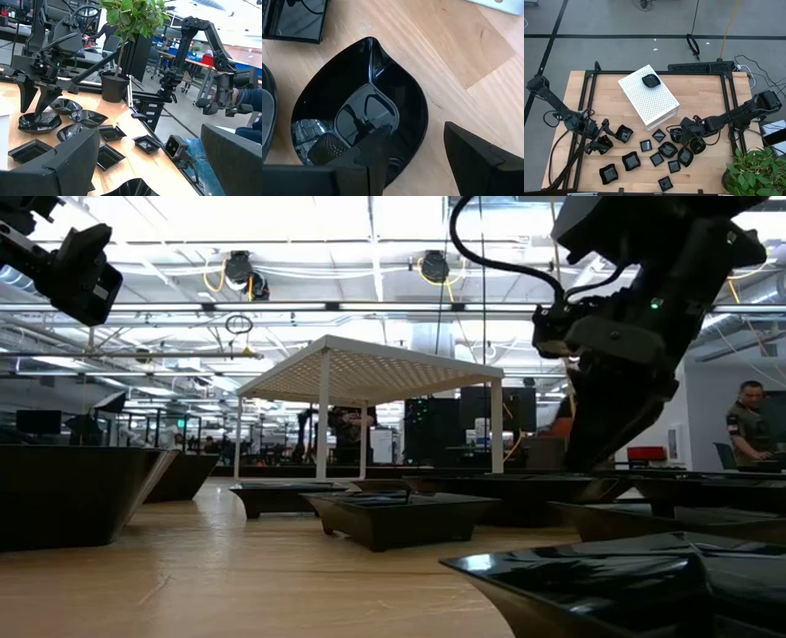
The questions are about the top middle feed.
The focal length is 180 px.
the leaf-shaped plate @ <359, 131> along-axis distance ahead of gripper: 1.1 cm.
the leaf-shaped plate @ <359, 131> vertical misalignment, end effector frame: Down: 0.9 cm.
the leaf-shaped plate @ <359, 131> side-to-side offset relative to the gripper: Left: 3.8 cm.
